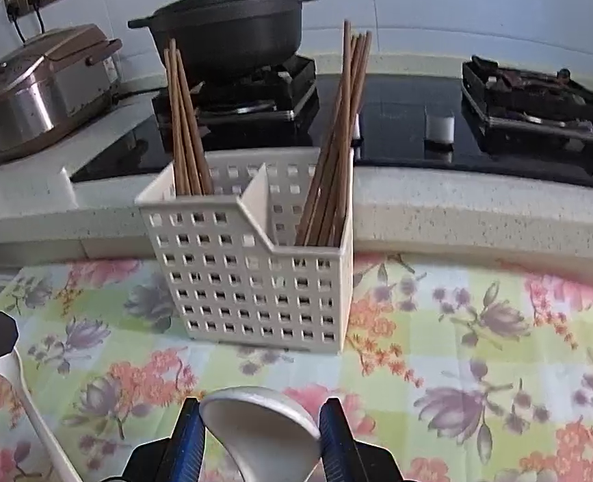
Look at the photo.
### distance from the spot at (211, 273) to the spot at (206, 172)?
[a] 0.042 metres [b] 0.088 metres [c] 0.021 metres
[b] 0.088 metres

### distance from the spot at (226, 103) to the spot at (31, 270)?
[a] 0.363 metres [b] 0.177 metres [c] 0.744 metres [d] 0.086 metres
[a] 0.363 metres

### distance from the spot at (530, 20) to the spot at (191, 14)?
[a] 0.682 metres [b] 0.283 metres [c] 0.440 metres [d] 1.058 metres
[a] 0.682 metres

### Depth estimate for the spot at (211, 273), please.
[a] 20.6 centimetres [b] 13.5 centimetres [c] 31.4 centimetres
[c] 31.4 centimetres

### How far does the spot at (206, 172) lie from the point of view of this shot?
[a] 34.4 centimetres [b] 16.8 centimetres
[a] 34.4 centimetres

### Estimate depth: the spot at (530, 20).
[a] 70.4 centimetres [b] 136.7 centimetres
[a] 70.4 centimetres

